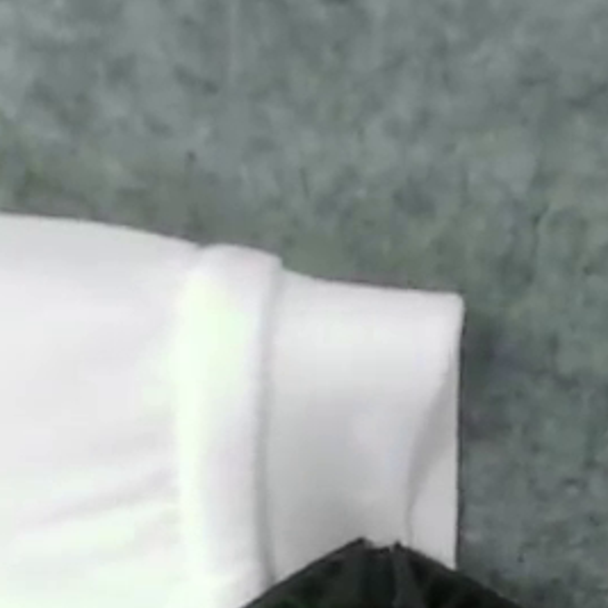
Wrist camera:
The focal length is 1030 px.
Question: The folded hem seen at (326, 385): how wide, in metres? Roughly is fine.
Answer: around 0.02 m

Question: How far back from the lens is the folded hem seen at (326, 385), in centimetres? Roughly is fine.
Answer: around 11 cm

